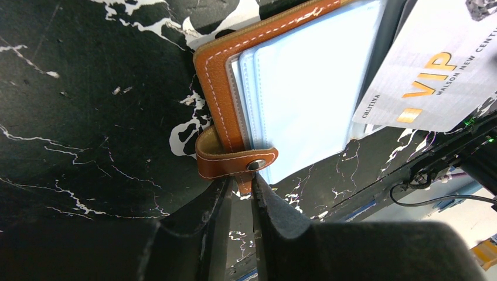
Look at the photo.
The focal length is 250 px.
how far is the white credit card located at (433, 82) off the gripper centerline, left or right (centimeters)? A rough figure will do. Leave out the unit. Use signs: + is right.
9
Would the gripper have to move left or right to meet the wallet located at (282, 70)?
right
